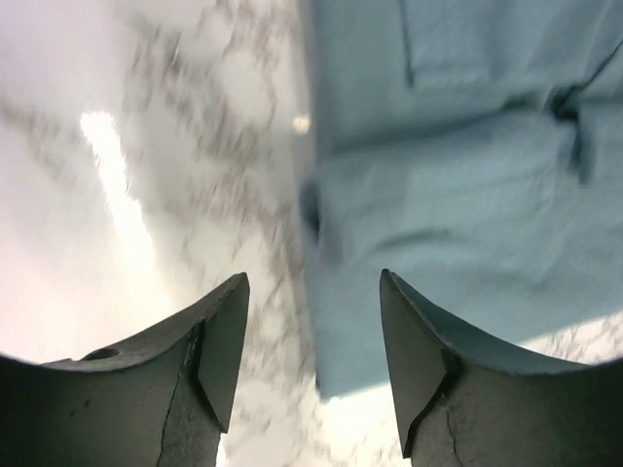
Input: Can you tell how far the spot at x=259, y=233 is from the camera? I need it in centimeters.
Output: 18.9 cm
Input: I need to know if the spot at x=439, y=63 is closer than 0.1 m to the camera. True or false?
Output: false
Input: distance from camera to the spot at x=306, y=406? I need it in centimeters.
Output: 25.4 cm
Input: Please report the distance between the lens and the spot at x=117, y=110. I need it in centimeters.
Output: 14.7 cm
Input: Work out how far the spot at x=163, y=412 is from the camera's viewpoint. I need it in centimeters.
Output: 6.9 cm
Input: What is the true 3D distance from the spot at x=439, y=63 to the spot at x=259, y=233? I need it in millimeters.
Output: 120 mm
